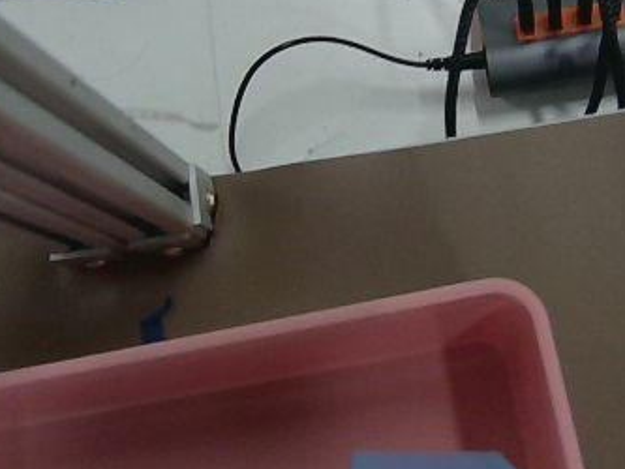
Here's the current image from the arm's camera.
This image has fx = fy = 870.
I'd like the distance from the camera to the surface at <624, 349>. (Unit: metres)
It's 0.335 m away.
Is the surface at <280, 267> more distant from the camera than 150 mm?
Yes.
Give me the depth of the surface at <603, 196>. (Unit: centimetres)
About 34.7 cm from the camera.
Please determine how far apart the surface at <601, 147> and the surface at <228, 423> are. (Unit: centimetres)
About 19.0 cm apart.
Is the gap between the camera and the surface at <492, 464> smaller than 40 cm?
Yes.
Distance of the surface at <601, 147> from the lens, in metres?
Approximately 0.351 m.
